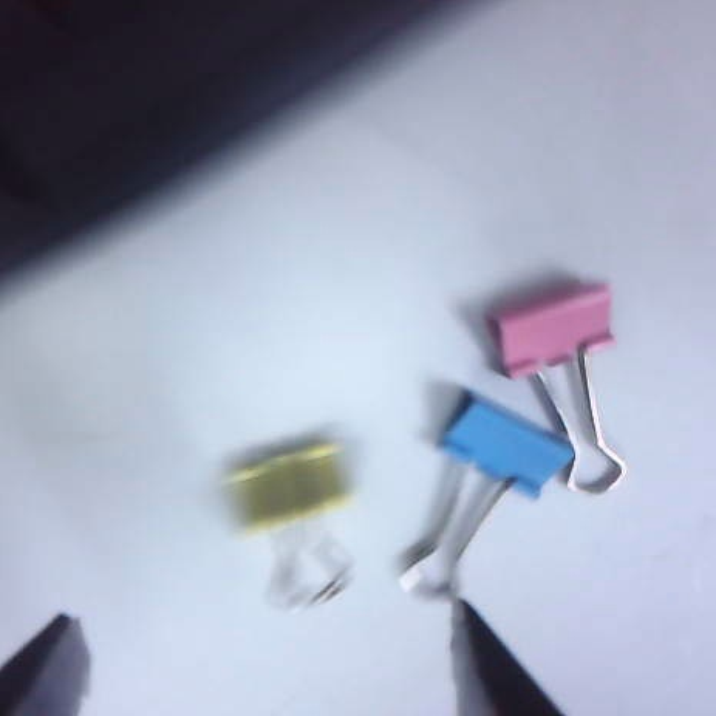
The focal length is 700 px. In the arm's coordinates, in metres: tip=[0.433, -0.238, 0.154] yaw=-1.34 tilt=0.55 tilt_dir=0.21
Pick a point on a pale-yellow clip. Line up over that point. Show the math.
Pale-yellow clip: at (286, 486)
Spot straight below the gripper: (286, 524)
Offset right in the image ≈ 0.000 m
Offset up in the image ≈ 0.008 m
Image right, in the arm's axes = (cos(yaw), sin(yaw)) = (cos(-1.34), sin(-1.34)) = (0.229, -0.973)
Image up, in the arm's axes = (-sin(yaw), cos(yaw)) = (0.973, 0.229)
Move = offset right · image right + offset up · image up = 0.000 · (0.229, -0.973) + 0.008 · (0.973, 0.229) = (0.008, 0.002) m
Goal = tip + move = (0.433, -0.238) + (0.008, 0.002) = (0.441, -0.236) m
Distance to move = √(0.008² + 0.002²) = 0.008 m
Lined up before the move (within 0.02 m)? 0.008 < 0.02, so yes
